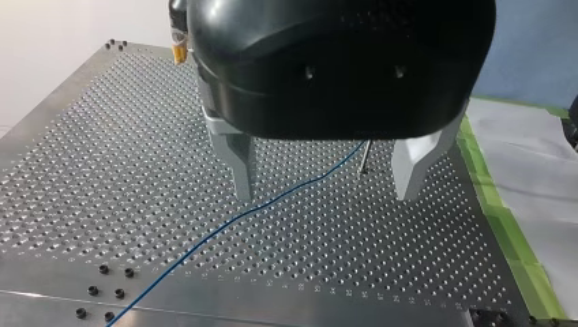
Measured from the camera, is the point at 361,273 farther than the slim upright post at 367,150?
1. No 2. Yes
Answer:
1
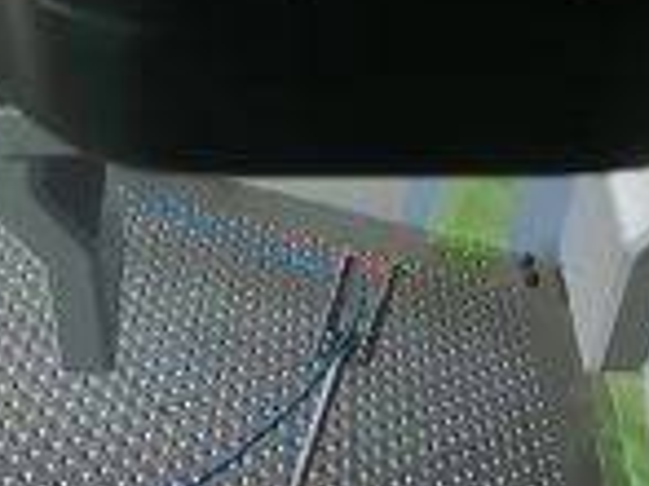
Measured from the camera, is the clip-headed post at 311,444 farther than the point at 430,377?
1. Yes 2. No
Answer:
2
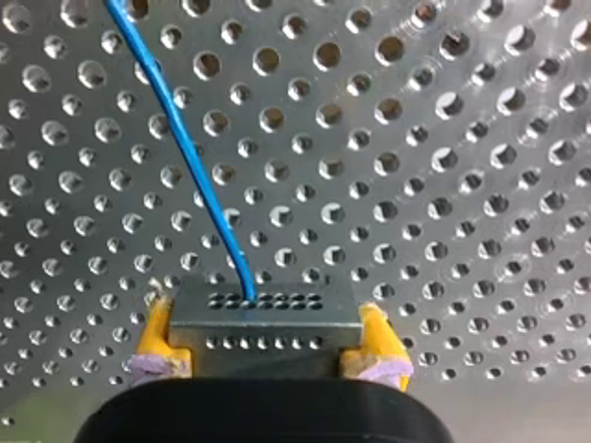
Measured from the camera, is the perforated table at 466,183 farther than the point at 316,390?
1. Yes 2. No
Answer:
1
